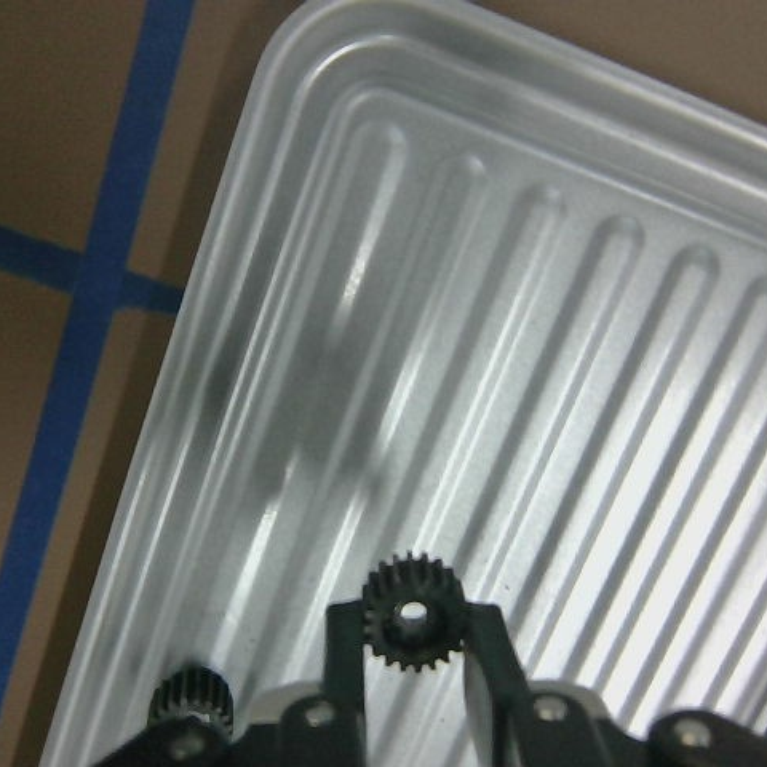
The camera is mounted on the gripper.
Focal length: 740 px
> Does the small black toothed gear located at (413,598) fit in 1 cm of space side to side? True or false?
false
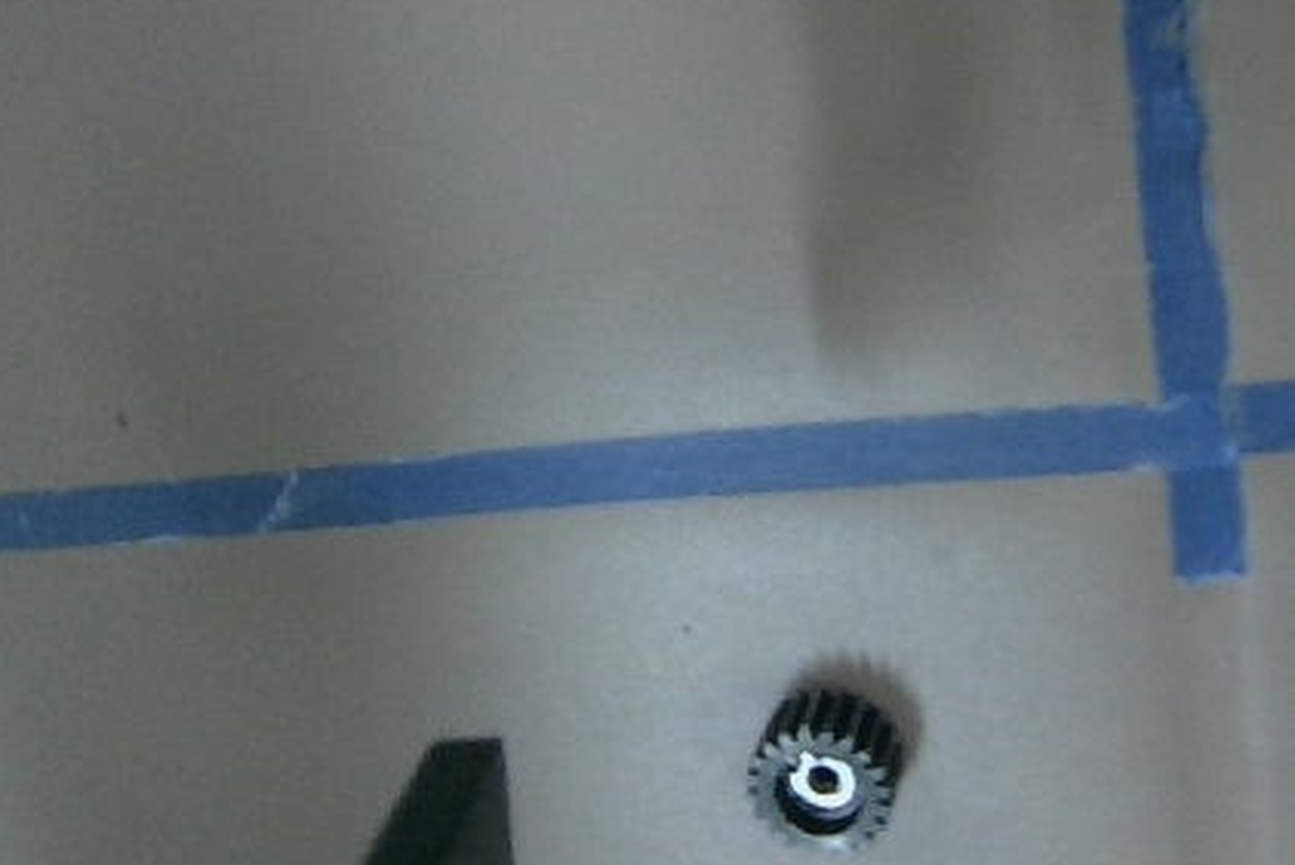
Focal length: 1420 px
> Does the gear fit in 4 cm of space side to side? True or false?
true
